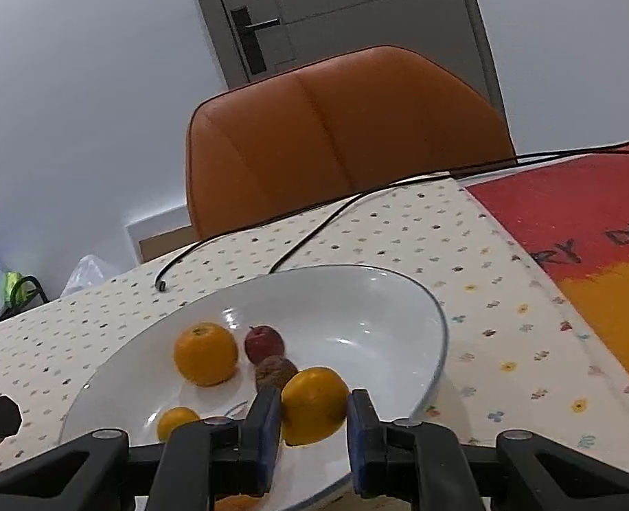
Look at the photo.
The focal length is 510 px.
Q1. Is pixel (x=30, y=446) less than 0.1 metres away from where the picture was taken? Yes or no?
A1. no

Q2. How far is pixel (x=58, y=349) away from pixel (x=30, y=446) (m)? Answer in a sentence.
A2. A string stretched from pixel (x=58, y=349) to pixel (x=30, y=446) would measure 0.157 metres.

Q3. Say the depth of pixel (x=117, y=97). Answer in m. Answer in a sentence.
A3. The scene depth at pixel (x=117, y=97) is 1.645 metres.

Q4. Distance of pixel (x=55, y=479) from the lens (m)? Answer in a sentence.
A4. The z-distance from the camera to pixel (x=55, y=479) is 0.074 metres.

